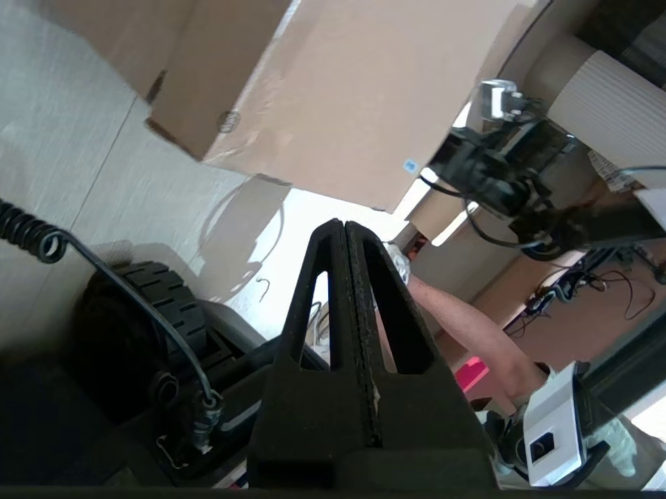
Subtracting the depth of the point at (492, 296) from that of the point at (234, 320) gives -80.5 cm.
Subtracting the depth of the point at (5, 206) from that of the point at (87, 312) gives 17.9 cm.
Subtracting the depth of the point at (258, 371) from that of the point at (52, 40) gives -15.2 cm.
